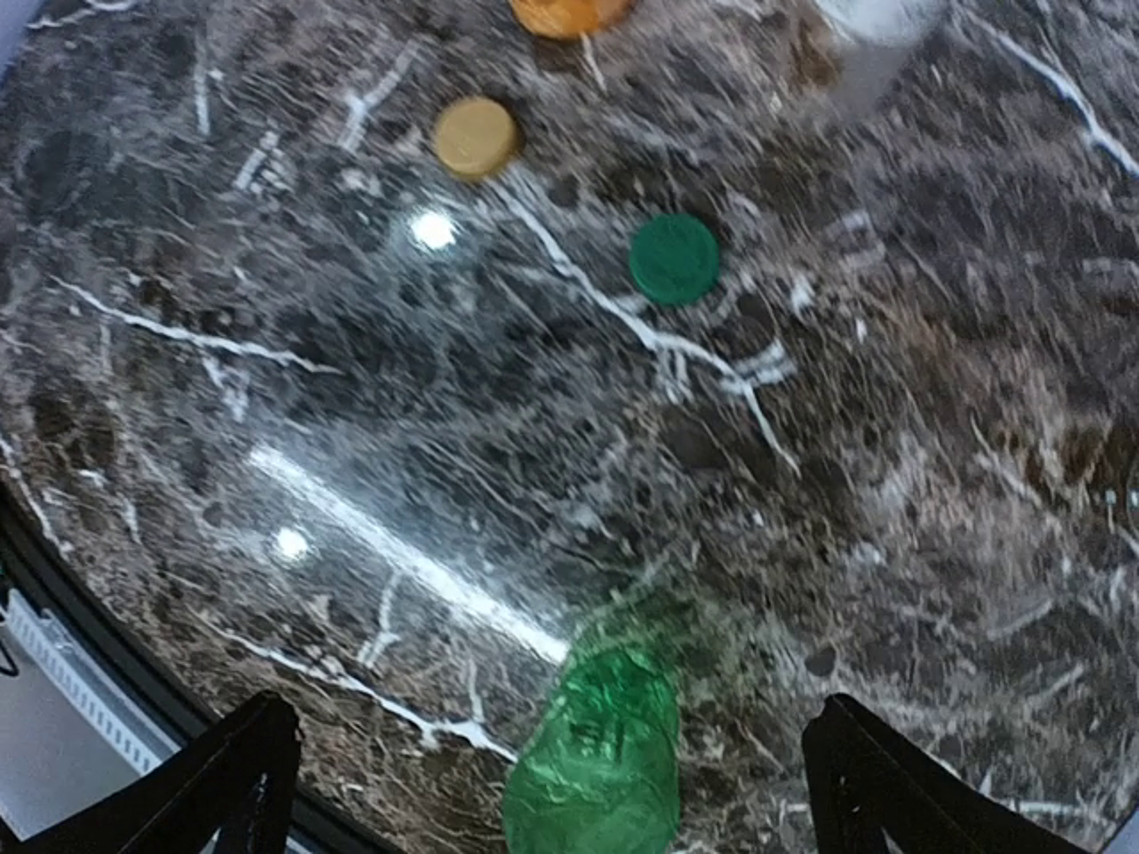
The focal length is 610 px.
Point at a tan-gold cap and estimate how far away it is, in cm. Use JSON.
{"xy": [476, 132], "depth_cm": 25.8}
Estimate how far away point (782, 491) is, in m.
0.254
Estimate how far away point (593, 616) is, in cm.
27.3
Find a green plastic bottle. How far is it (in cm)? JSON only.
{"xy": [591, 787], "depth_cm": 17.0}
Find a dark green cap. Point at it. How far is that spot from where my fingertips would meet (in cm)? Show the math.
Where the fingertips would meet: at (555, 737), depth ≈ 9.4 cm
Dark green cap: at (673, 257), depth ≈ 24.6 cm
Ahead = object depth - fingertip depth = 24.6 - 9.4 = 15.2 cm
Right of the fingertips ≈ 5.0 cm
Down from the fingertips ≈ -12.4 cm
Total distance = sqrt(ahead^2 + right^2 + down^2) = sqrt(15.2^2 + 5.0^2 + (-12.4)^2) = 20.2 cm
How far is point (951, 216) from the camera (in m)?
0.230
